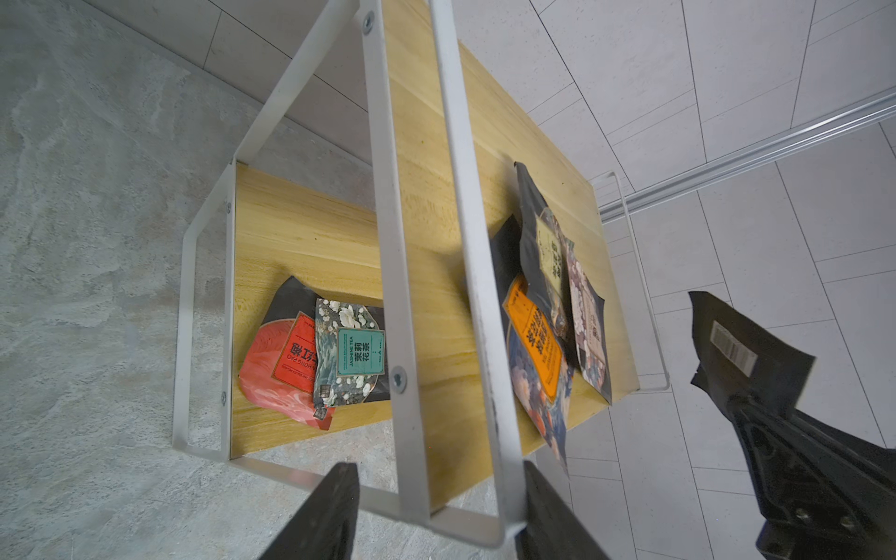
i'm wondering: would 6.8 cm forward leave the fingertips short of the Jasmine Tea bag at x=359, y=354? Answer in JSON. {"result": true}
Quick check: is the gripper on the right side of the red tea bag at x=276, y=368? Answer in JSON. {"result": true}
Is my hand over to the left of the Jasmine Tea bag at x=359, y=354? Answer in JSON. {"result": false}
